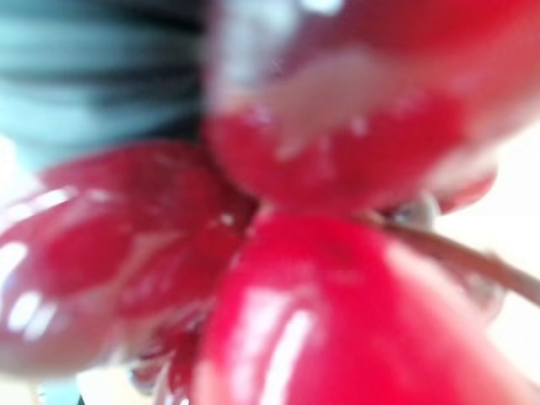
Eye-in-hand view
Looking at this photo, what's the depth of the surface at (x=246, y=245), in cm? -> 7.4 centimetres
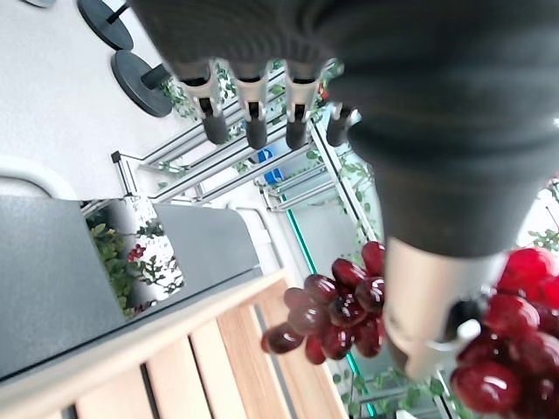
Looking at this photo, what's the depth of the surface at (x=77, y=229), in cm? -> 29.2 centimetres
